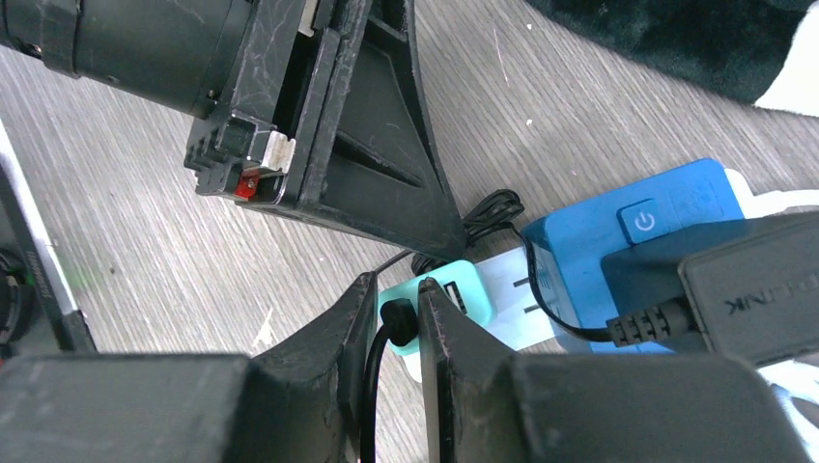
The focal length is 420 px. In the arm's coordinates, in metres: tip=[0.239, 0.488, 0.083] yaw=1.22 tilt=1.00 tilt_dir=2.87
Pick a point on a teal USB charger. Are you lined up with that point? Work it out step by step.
Teal USB charger: at (456, 275)
Where the gripper would land, going straight down: (396, 287)
Offset right in the image ≈ 0.022 m
Offset up in the image ≈ 0.004 m
Image right, in the arm's axes = (cos(yaw), sin(yaw)) = (cos(1.22), sin(1.22)) = (0.344, 0.939)
Image up, in the arm's axes = (-sin(yaw), cos(yaw)) = (-0.939, 0.344)
Move = offset right × image right + offset up × image up = 0.022 × (0.344, 0.939) + 0.004 × (-0.939, 0.344) = (0.004, 0.022) m
Target = tip + move = (0.239, 0.488) + (0.004, 0.022) = (0.243, 0.510) m
Distance to move = √(0.004² + 0.022²) = 0.022 m
Lined up (within 0.02 m)? 0.022 ≥ 0.02, so no
